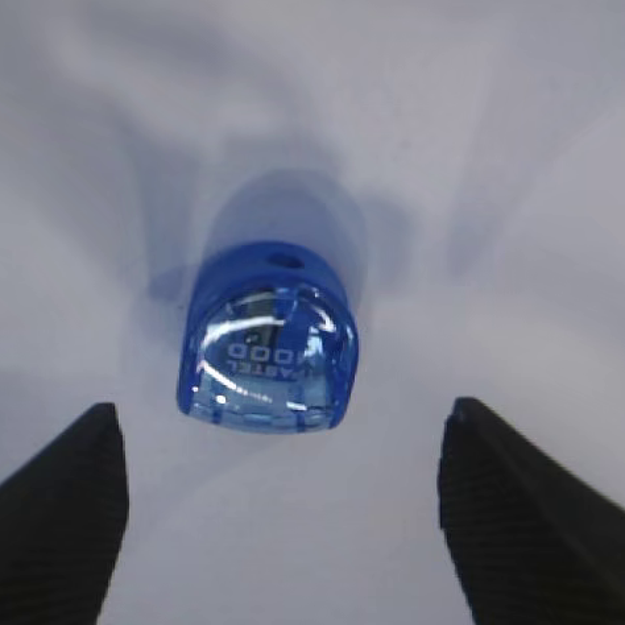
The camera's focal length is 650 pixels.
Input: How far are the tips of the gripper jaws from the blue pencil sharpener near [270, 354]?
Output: Around 0.014 m.
